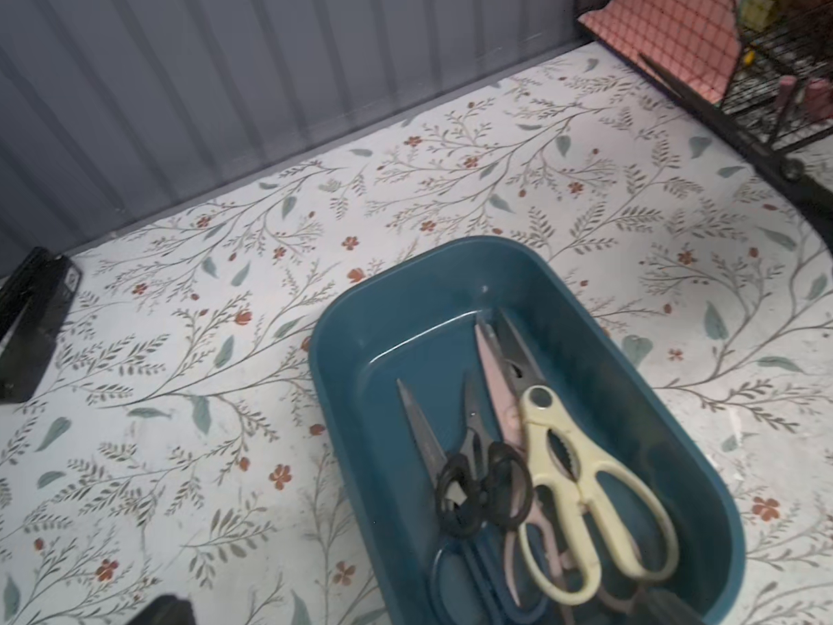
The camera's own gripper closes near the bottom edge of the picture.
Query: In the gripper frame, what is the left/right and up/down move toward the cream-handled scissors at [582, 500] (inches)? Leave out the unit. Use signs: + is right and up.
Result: 4.0, -4.0
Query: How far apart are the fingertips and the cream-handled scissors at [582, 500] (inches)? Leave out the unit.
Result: 7.8
